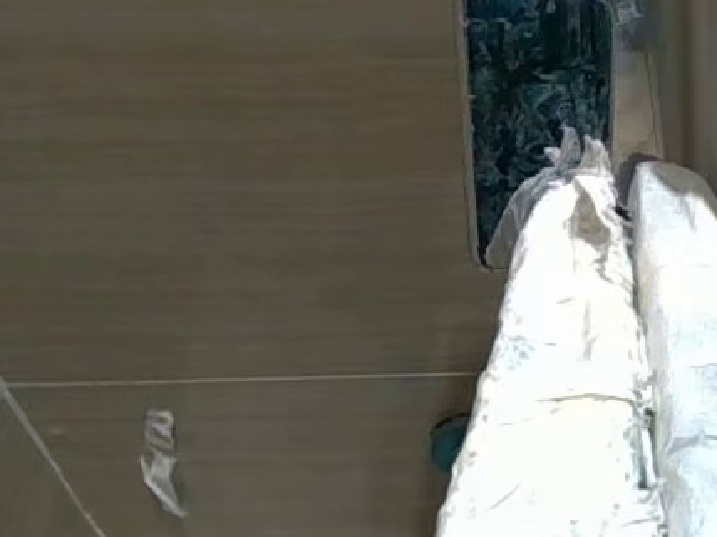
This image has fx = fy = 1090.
Seen from the camera, of the spot at pixel x=414, y=10 and the spot at pixel x=268, y=410 the further one is the spot at pixel x=268, y=410.
Comparing the spot at pixel x=186, y=228 with the spot at pixel x=319, y=434, the nearer to the camera is the spot at pixel x=186, y=228.
The camera's distance to the spot at pixel x=384, y=149 comes out to 45.5 cm.
Between the spot at pixel x=404, y=199 and the spot at pixel x=190, y=474, the one closer to the camera is the spot at pixel x=404, y=199.
The spot at pixel x=190, y=474 lies at a distance from the spot at pixel x=319, y=434 of about 9.2 cm.
